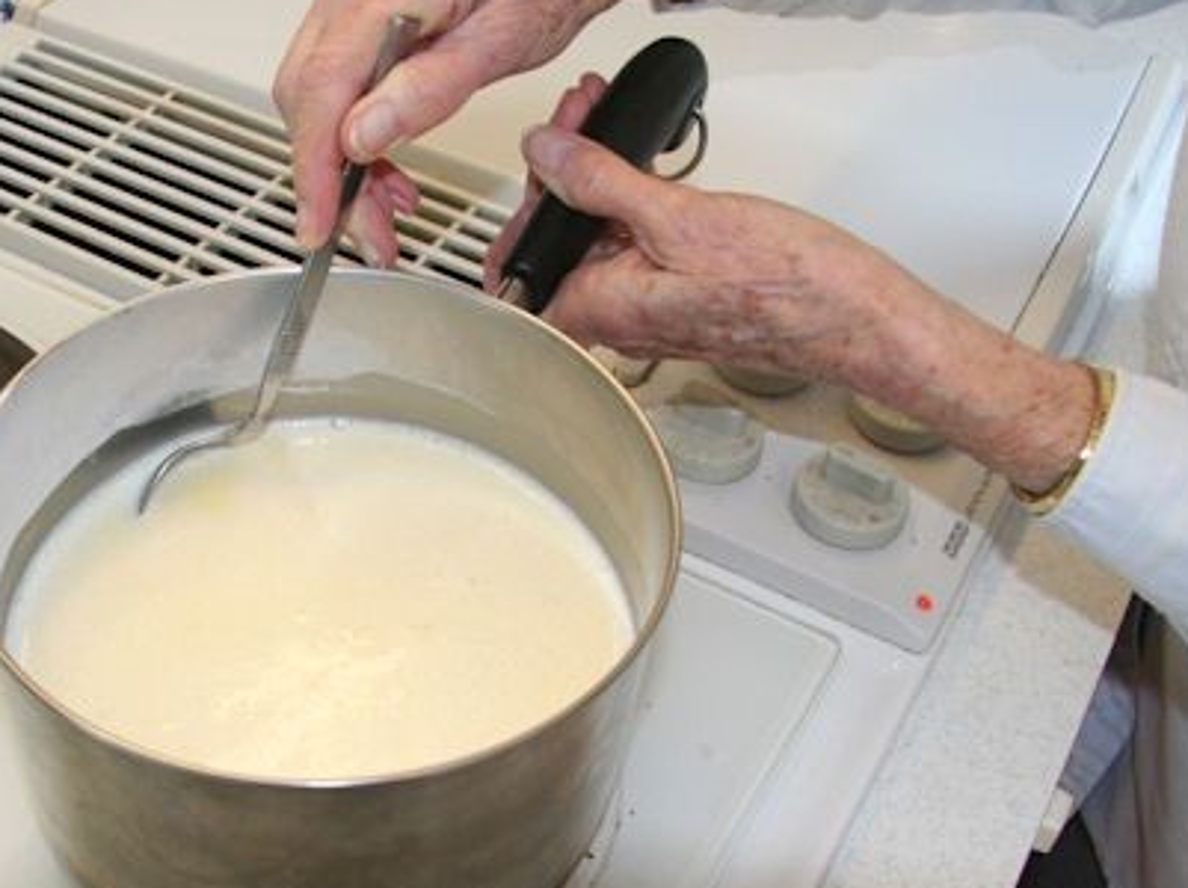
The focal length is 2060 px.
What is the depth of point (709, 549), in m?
0.68
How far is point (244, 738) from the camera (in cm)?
55.5
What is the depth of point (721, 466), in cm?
68.6
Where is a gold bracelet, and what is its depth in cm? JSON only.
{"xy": [1082, 454], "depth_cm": 60.9}
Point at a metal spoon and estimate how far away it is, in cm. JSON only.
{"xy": [297, 300], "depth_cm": 61.0}
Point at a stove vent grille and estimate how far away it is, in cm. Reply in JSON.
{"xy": [149, 173], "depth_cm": 81.5}
